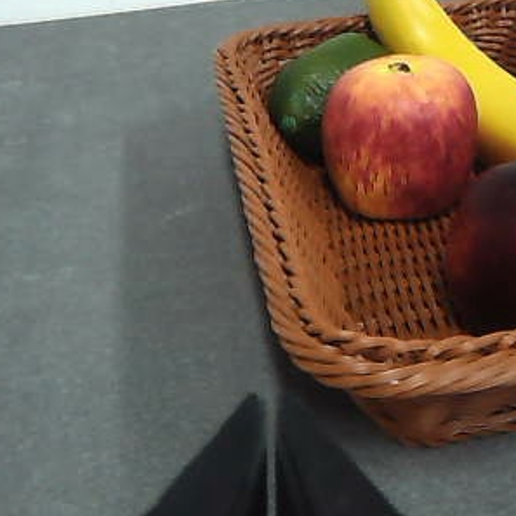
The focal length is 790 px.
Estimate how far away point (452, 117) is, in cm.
33.1
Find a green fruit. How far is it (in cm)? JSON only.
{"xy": [299, 94], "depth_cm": 39.0}
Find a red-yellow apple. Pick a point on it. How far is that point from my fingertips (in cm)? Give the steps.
Where the fingertips would meet: pixel (278, 416), depth ≈ 12.3 cm
Red-yellow apple: pixel (400, 122), depth ≈ 32.5 cm
Forward = object depth − fingertip depth = 32.5 − 12.3 = 20.2 cm
Right of the fingertips ≈ 5.2 cm
Down from the fingertips ≈ -7.3 cm
Total distance = √(forward² + right² + down²) = √(20.2² + 5.2² + (-7.3)²) = 22.1 cm
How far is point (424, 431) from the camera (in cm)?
25.1
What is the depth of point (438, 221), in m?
0.360
